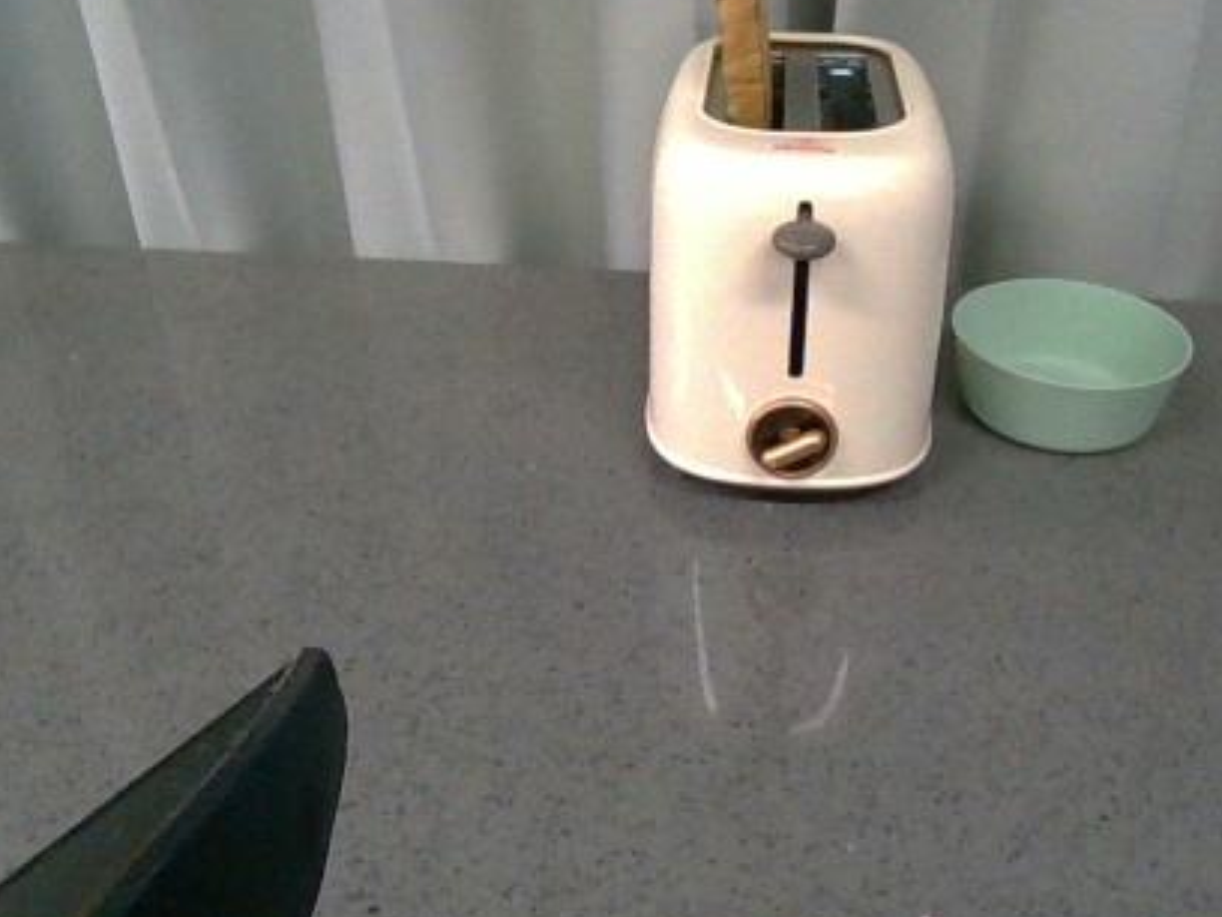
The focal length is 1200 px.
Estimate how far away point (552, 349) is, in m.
0.689
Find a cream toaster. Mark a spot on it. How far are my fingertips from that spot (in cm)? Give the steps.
Where the fingertips would meet: at (807, 701), depth ~ 10.2 cm
Cream toaster: at (801, 229), depth ~ 45.9 cm
Ahead = object depth - fingertip depth = 45.9 - 10.2 = 35.7 cm
Right of the fingertips ~ 2.9 cm
Down from the fingertips ~ -10.5 cm
Straight-line distance = sqrt(ahead**2 + right**2 + down**2) = sqrt(35.7**2 + 2.9**2 + (-10.5)**2) = 37.3 cm
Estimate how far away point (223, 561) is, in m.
0.517
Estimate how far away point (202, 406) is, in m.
0.632
